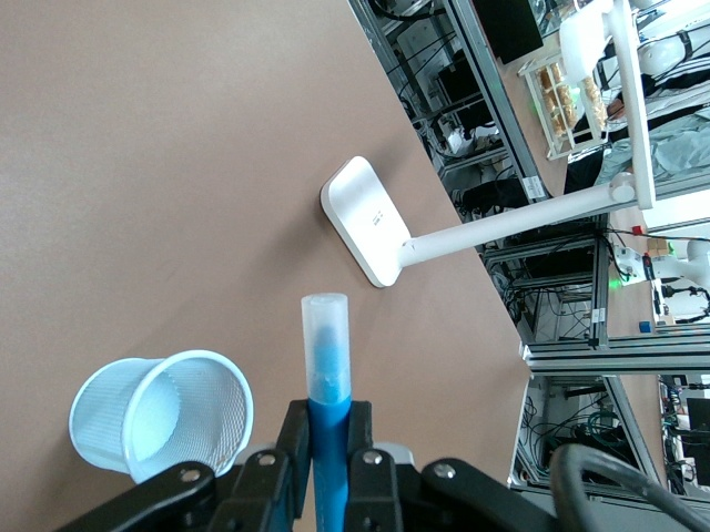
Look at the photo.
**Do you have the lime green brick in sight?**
nope

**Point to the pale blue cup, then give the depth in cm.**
<168, 420>, 34.4 centimetres

